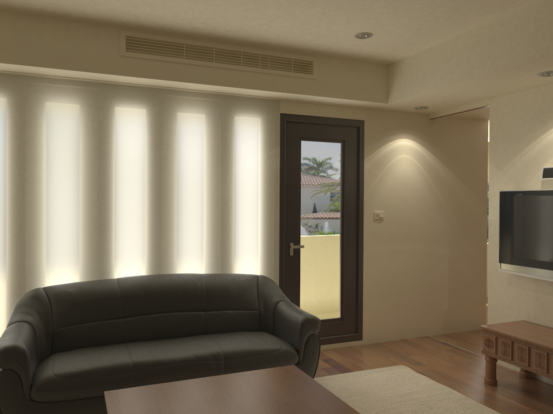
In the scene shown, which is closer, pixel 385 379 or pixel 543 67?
pixel 543 67

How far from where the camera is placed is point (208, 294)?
13.5 ft

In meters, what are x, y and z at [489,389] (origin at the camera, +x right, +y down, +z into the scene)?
(1.78, 1.53, 4.02)

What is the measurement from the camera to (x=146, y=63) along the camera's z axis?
4.04 meters

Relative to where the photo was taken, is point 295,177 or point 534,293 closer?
point 534,293

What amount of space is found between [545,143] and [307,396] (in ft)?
10.2

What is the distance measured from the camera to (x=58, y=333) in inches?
143

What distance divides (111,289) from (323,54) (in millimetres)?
2901

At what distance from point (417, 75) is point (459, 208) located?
196 centimetres

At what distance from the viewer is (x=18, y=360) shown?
302 cm

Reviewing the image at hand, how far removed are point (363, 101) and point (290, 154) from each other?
92cm

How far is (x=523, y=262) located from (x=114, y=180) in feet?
12.1

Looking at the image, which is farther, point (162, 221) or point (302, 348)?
point (162, 221)

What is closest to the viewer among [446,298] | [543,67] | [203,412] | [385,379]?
[203,412]

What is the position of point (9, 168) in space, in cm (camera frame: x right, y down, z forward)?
(-217, -31, 389)

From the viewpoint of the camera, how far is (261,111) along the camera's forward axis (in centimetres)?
475

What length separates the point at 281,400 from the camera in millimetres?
2601

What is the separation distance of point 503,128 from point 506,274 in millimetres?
1401

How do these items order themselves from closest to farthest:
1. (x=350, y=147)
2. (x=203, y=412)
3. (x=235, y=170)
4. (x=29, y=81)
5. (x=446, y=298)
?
(x=203, y=412) < (x=29, y=81) < (x=235, y=170) < (x=350, y=147) < (x=446, y=298)

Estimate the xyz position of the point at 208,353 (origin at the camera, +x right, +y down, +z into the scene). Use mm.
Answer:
(-503, 1079, 3525)

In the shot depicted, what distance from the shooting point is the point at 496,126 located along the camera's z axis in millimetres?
4677

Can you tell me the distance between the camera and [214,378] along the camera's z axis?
293 cm

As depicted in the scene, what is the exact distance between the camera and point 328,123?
5.06 meters
